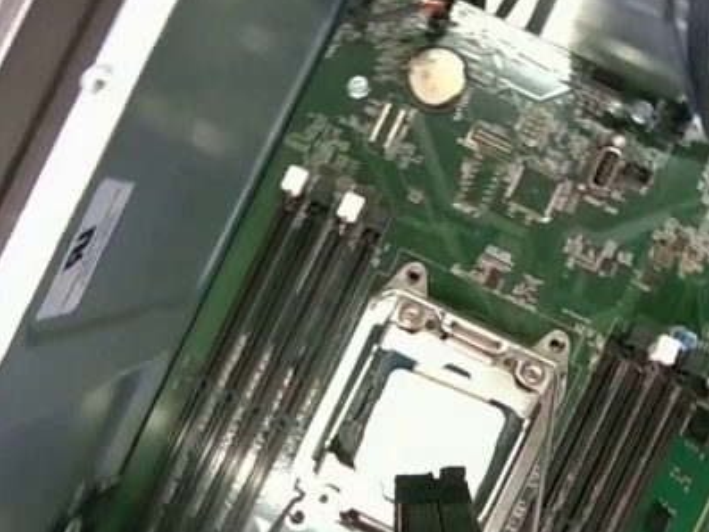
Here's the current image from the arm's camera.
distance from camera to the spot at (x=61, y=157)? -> Maybe 10.2 centimeters.
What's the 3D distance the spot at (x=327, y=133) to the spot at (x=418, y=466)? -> I'd say 11.9 centimeters.
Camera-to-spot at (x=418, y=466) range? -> Looks like 24.3 centimeters.
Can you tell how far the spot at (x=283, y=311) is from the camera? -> The camera is 25.0 centimeters from the spot at (x=283, y=311).
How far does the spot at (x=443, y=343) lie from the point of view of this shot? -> The camera is 24.3 centimeters from the spot at (x=443, y=343).
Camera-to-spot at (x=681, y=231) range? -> 24.4 centimeters or so.
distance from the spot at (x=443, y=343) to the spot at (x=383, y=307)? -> roughly 2.4 centimeters
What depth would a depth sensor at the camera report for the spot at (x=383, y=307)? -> Estimated at 24.8 centimeters.
